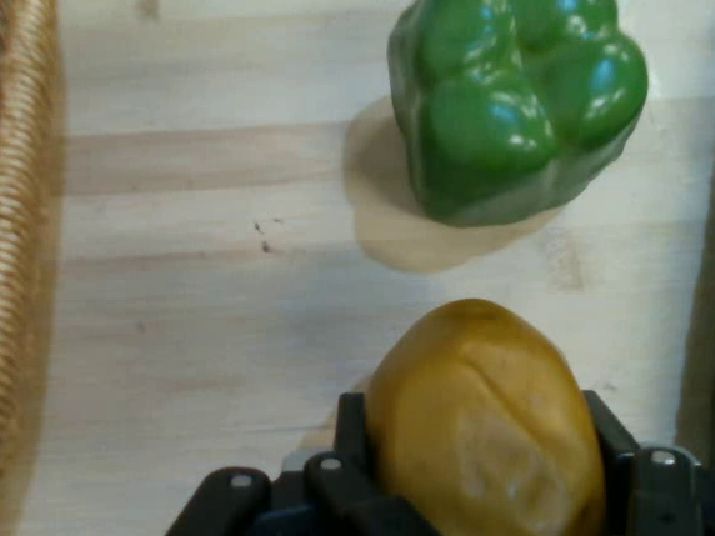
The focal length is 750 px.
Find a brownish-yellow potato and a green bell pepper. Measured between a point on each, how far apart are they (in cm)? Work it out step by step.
Brownish-yellow potato: pixel (483, 434), depth ~ 14.7 cm
Green bell pepper: pixel (519, 94), depth ~ 19.0 cm
Offset across the image ~ 7.9 cm
Depth offset = 19.0 - 14.7 = 4.3 cm
Total distance = sqrt(offset across the image**2 + depth offset**2) = sqrt(7.9**2 + 4.3**2) = 9.0 cm
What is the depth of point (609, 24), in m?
0.19
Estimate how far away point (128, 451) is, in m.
0.23
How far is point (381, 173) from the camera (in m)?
0.26
